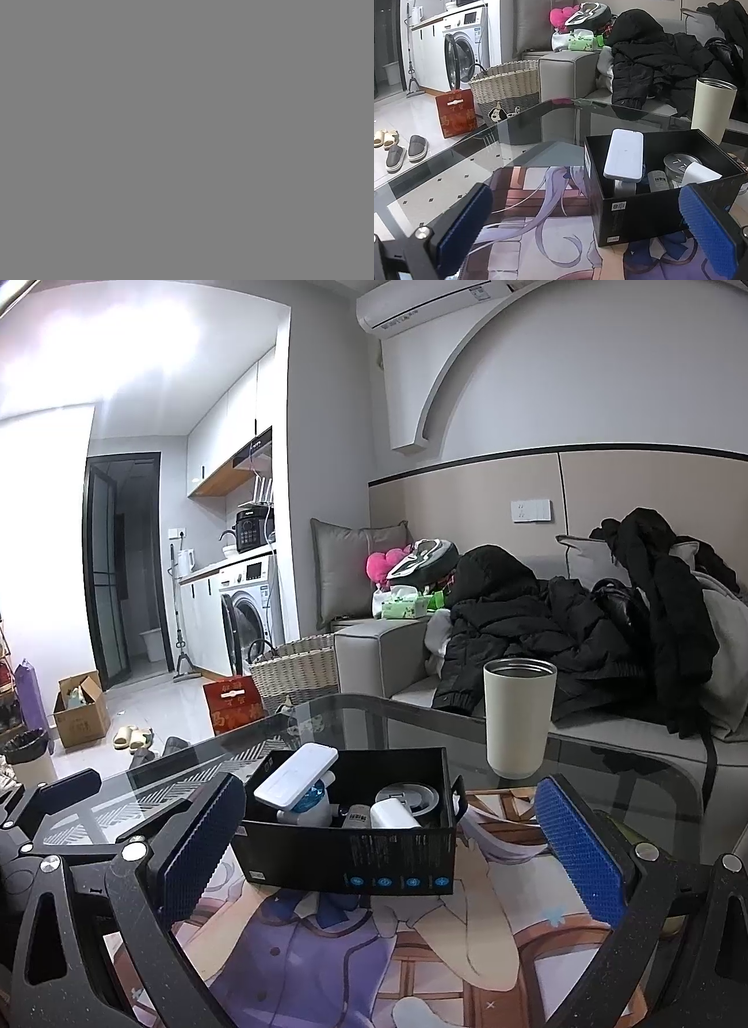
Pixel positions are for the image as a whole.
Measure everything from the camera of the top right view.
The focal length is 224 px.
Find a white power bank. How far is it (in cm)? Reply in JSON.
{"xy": [624, 153], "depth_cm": 24.6}
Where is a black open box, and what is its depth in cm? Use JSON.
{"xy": [645, 215], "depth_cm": 19.7}
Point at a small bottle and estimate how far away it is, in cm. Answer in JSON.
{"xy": [659, 181], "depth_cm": 26.8}
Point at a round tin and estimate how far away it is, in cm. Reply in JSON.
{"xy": [679, 163], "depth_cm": 28.8}
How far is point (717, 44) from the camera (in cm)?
79.2
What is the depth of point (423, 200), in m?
0.275
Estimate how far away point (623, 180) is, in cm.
21.9
